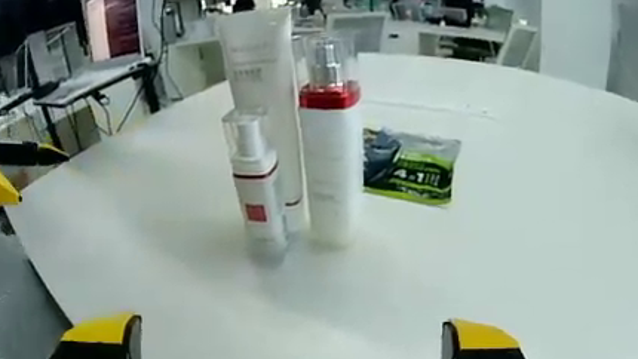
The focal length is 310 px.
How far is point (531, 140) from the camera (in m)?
0.364
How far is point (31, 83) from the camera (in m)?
1.146
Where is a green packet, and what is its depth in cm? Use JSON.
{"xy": [410, 166], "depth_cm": 34.1}
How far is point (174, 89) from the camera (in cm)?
375.0
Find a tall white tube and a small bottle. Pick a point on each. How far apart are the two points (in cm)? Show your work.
Tall white tube: pixel (254, 37), depth ≈ 20.4 cm
Small bottle: pixel (254, 162), depth ≈ 20.4 cm
Offset in the image plane ≈ 8.8 cm
Depth offset = 20.4 - 20.4 = 0.0 cm
Distance = sqrt(offset in the image plane^2 + depth offset^2) = sqrt(8.8^2 + 0.0^2) = 8.8 cm
